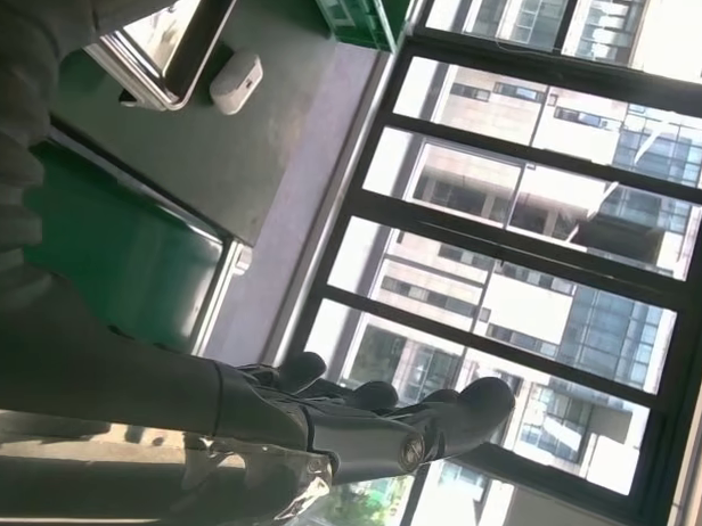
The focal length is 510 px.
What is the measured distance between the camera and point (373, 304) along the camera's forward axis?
254.9 cm

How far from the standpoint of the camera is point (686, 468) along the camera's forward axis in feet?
6.749

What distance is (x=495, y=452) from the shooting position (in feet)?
7.587

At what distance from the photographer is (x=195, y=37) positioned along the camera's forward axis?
0.427 meters
